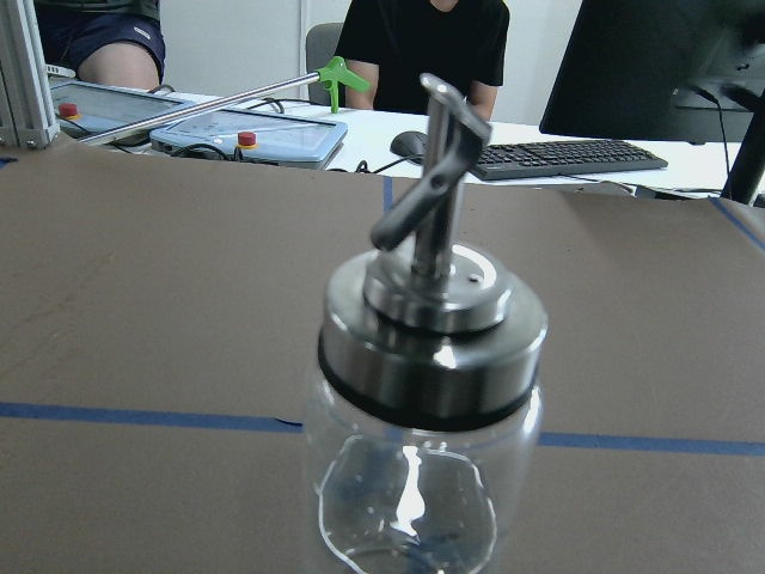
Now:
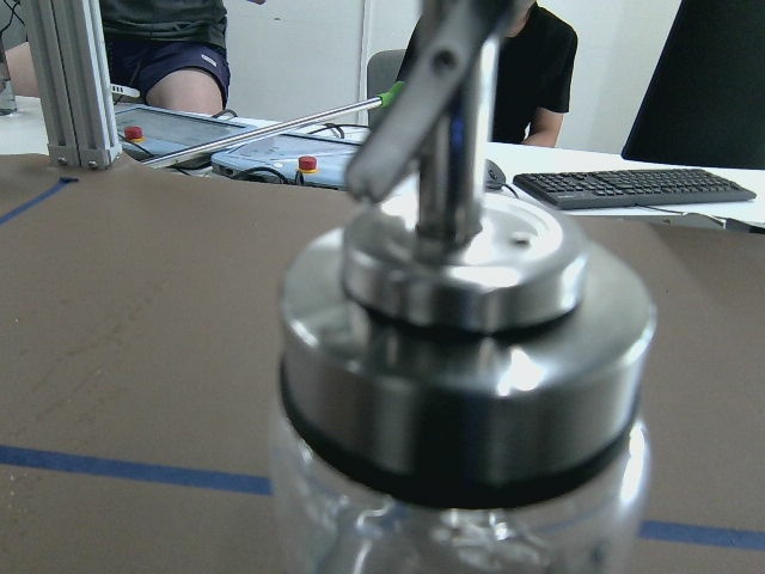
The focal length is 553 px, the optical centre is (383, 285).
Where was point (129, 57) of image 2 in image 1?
[59, 30]
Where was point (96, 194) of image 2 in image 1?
[36, 173]
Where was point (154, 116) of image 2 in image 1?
[89, 92]
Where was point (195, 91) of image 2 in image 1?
[129, 65]
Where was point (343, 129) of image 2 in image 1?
[283, 104]
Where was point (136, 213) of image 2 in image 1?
[79, 191]
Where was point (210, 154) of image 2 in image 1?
[149, 131]
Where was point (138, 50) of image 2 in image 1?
[68, 22]
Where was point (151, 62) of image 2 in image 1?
[82, 35]
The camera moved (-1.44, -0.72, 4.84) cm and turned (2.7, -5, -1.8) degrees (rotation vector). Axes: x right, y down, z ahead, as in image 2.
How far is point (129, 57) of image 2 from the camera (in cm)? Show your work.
Match in image 1: (59, 30)
Lens distortion: small
Corrected for the turn = (59, 30) rotated by (-2.7, 5, 1.8) degrees = (134, 63)
Shift in y = 63 - 57 = 6 px, too small to triangulate
Depth: about 143.0 cm
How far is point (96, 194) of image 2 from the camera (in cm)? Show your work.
Match in image 1: (36, 173)
Lens distortion: small
Corrected for the turn = (36, 173) rotated by (-2.7, 5, 1.8) degrees = (105, 195)
Shift in x = 105 - 96 = 9 px, too small to triangulate
Depth: about 54.2 cm
